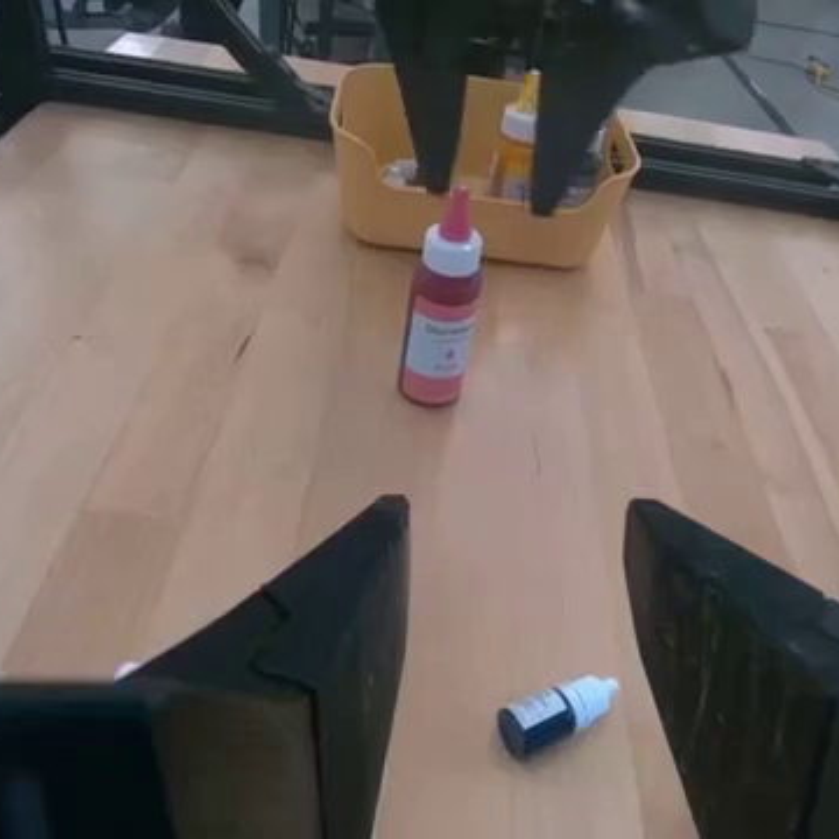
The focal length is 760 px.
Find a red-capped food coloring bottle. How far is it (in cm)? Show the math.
Position in the image: (446, 278)
Edges: (425, 405), (464, 187)
Size in pixels = √((464 - 425)² + (405 - 187)²) = 221 px
Physical size ≈ 11.5 cm
Depth = focal length · physical size / size in pixels = 760 · 11.5 / 221 = 39.5 cm
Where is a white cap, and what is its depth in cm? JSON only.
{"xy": [593, 691], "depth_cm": 28.0}
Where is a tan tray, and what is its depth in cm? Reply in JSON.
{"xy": [390, 213], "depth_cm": 49.3}
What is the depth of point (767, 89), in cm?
379.5
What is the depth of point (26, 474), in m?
0.335
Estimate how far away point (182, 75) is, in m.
0.652
